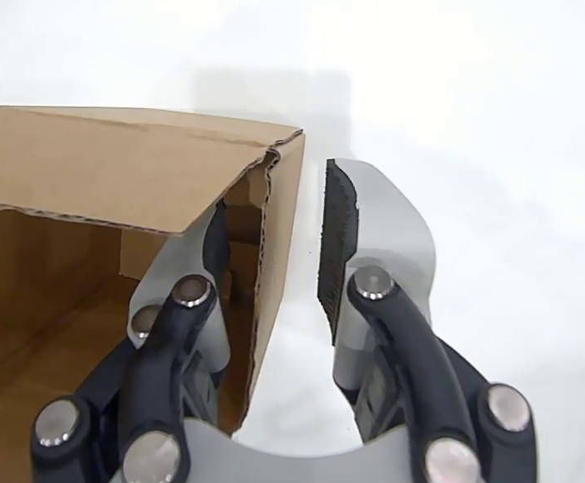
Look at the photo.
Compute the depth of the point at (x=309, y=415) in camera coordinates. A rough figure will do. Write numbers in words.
Twenty-one centimetres
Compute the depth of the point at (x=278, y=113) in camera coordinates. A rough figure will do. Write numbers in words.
Seventeen centimetres
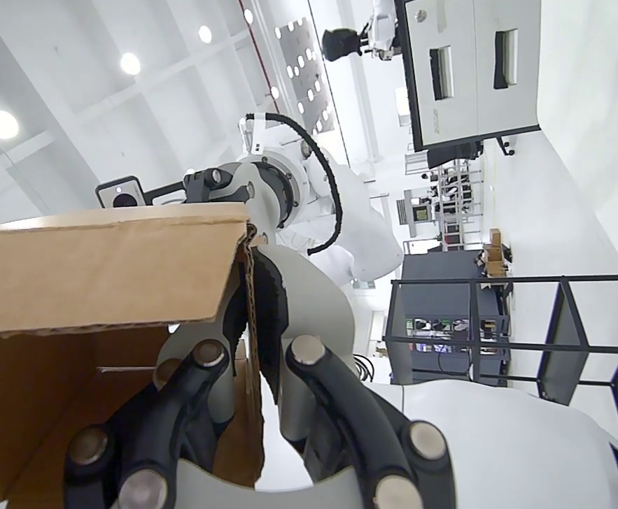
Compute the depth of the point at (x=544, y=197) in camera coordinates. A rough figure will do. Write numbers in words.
Three hundred twenty-eight centimetres
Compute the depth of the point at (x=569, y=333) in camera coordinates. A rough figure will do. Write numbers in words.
One hundred forty-eight centimetres
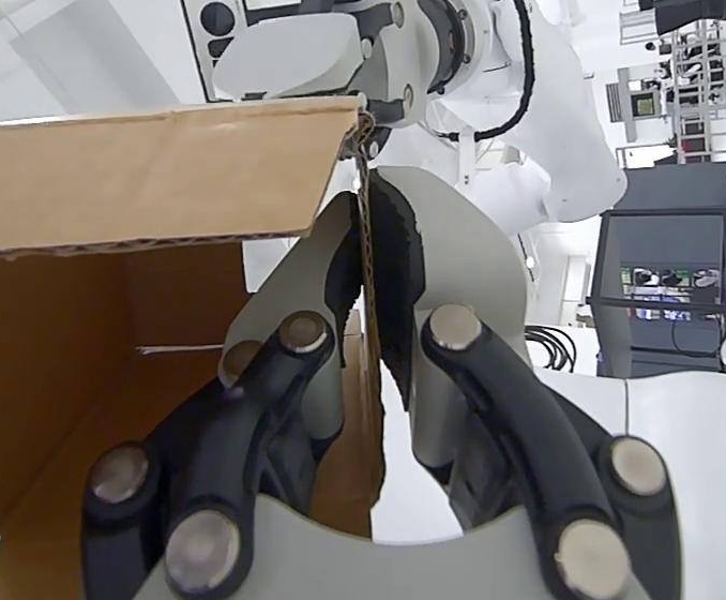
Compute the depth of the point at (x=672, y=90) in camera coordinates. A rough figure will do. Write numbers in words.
Five hundred eighty-six centimetres
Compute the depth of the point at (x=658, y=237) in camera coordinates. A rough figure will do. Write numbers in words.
Four hundred forty-one centimetres
